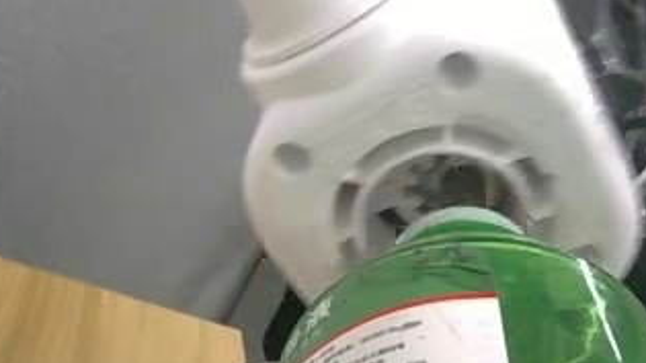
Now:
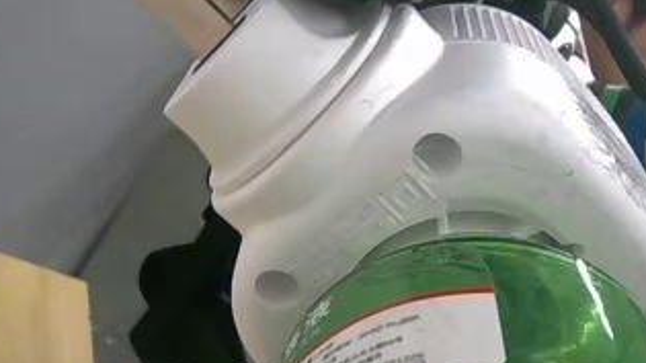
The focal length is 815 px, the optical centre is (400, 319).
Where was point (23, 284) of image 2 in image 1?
[188, 335]
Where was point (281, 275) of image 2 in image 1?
moved
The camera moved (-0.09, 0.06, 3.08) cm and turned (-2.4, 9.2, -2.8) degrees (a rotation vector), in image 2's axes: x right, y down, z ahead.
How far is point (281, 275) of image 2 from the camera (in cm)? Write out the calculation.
In image 1: it moved, so can't triangulate
Depth ≈ 10.2 cm
